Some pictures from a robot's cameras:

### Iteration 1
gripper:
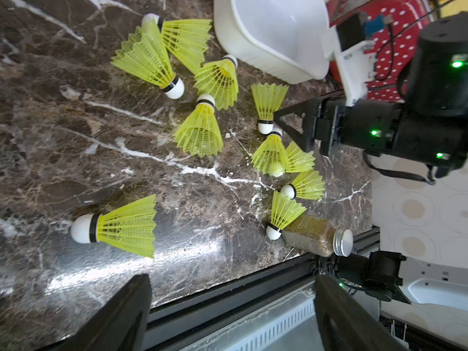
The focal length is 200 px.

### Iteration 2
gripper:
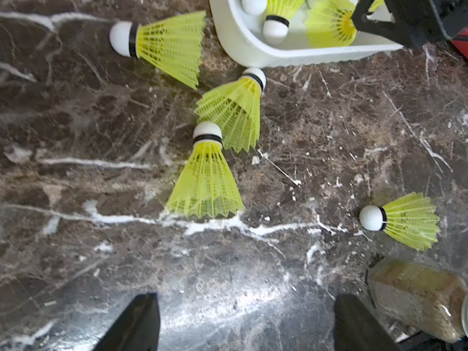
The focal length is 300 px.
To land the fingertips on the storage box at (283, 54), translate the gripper 35 mm to the right, 29 mm up and 206 mm forward.
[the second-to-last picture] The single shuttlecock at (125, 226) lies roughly 149 mm from the fingertips.
